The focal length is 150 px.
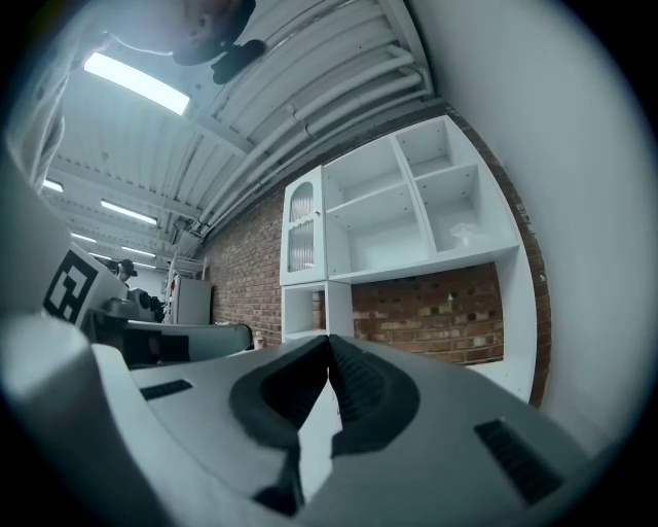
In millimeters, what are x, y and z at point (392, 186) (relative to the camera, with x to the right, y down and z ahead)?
(252, -280, 546)

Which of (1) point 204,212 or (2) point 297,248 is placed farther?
(1) point 204,212

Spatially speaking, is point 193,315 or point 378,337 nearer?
point 378,337

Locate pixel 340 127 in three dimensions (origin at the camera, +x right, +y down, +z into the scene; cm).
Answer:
(10.9, -108.9, 105.3)

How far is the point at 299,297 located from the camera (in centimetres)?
83.0

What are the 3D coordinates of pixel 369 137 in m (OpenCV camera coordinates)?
(0.344, -0.995, 1.058)

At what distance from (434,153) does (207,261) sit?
11.372 ft

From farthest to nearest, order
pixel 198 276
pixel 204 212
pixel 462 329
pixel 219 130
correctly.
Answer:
pixel 198 276 > pixel 204 212 > pixel 219 130 > pixel 462 329

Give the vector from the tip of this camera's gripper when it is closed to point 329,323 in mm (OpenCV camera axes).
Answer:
(14, 201, 471)

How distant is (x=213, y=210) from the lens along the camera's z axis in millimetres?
2053

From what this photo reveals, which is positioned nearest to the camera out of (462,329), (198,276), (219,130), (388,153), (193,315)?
(462,329)

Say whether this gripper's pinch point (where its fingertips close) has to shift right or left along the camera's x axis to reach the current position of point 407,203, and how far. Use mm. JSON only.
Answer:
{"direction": "right", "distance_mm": 369}

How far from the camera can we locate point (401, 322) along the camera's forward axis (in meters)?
0.691

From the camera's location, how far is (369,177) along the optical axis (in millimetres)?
860

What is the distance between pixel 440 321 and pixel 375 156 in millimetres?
881

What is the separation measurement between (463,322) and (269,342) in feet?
4.354

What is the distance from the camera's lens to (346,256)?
816 millimetres

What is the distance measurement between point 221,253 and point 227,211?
0.687 meters

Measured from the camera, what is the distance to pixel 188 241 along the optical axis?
2.939 metres

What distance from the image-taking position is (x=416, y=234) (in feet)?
2.219

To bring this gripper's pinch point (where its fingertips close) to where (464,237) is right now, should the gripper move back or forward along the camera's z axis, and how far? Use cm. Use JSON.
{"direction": "forward", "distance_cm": 28.8}

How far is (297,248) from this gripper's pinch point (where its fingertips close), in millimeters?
677

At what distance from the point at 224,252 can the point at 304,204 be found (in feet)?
6.521

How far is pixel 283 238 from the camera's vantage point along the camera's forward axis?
0.833 m

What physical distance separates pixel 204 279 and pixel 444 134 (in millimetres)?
3492

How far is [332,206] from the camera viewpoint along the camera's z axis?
0.793 meters

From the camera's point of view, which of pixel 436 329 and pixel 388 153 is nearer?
pixel 436 329
